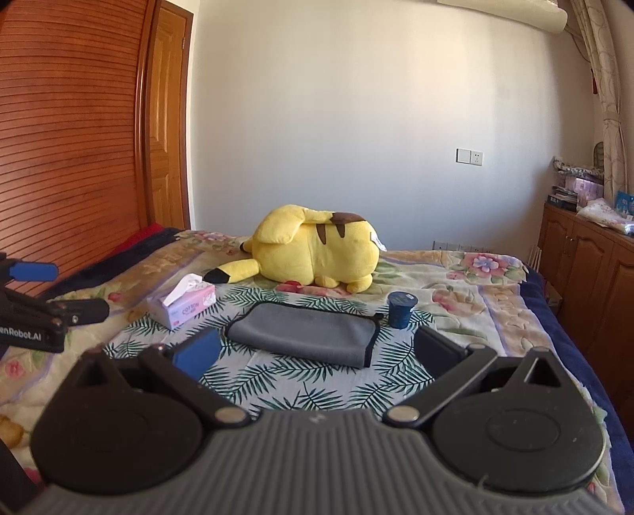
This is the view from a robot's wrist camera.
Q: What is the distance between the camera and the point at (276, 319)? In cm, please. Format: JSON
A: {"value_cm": 62.3}
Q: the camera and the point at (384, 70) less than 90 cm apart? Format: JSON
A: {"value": false}
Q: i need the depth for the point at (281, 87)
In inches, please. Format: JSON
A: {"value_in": 62.9}
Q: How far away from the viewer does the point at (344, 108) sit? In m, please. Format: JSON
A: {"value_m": 1.568}
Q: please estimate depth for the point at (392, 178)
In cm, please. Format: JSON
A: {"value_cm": 165.5}
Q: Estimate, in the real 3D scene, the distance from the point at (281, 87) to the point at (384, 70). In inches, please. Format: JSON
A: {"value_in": 25.4}
